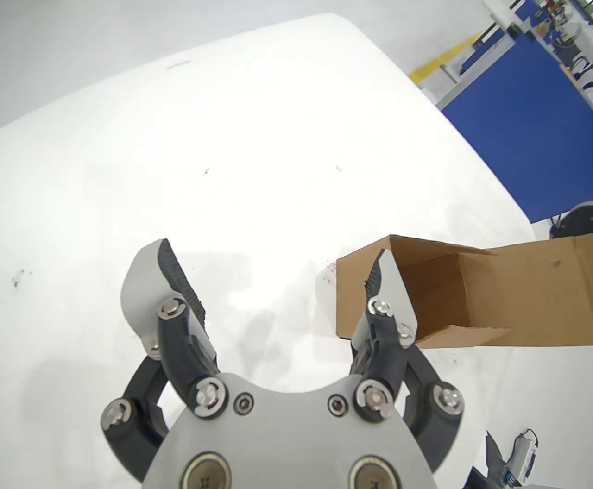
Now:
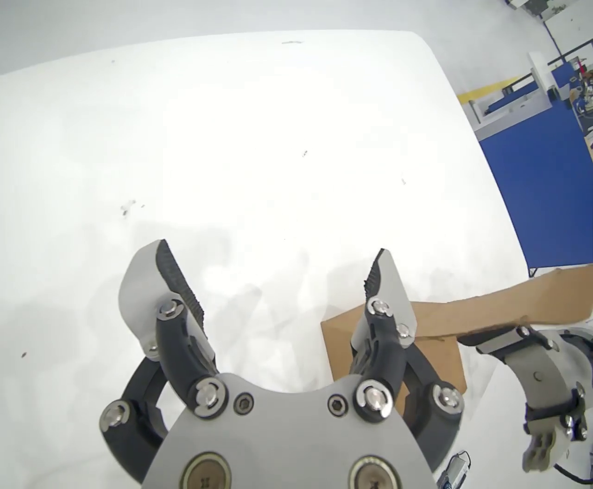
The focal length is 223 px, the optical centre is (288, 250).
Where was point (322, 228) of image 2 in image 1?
[240, 245]
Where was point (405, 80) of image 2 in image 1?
[324, 64]
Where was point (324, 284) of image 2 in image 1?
[254, 306]
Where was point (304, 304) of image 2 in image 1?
[230, 335]
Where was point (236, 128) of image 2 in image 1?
[122, 169]
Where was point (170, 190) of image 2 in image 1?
[56, 250]
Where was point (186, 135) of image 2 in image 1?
[68, 192]
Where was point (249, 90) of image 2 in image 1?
[133, 127]
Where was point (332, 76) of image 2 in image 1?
[231, 85]
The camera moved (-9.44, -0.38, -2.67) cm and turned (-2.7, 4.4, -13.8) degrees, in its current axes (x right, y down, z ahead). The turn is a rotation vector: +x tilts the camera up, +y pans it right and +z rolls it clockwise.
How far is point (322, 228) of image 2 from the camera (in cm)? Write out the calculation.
Match in image 1: (240, 245)
Lens distortion: small
Corrected for the turn = (240, 245) rotated by (2.7, -4.4, 13.8) degrees = (226, 221)
Shift in x = 226 - 322 = -96 px
Pixels from centre = 226 - 288 = -62 px
Depth = (focal length × move right - pixels from centre × move ahead) / shift = (223 × (-9.44) - (-62) × (-2.67)) / (-96) = (-2105.12 - 165.54) / (-96) = -2270.66 / (-96) = 23.7 cm
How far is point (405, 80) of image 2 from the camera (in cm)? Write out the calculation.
Match in image 1: (324, 64)
Lens distortion: too large to triangulate
Estimated depth ≈ 35.0 cm
